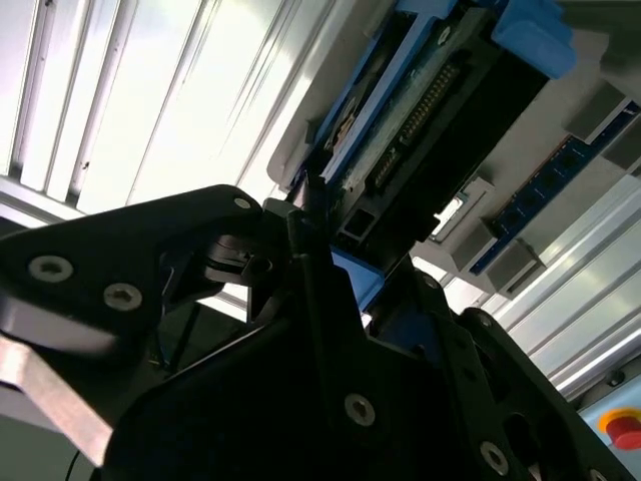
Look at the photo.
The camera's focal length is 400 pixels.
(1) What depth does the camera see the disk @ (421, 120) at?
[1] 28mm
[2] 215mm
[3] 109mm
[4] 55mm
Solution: [3] 109mm
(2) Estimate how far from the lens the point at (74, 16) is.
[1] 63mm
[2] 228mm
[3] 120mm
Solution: [2] 228mm
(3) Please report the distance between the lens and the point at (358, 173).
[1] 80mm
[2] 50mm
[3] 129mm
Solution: [3] 129mm
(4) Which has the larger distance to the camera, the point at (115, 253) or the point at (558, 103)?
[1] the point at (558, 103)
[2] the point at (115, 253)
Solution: [1] the point at (558, 103)
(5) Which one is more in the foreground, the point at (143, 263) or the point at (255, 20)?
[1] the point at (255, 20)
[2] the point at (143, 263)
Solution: [2] the point at (143, 263)
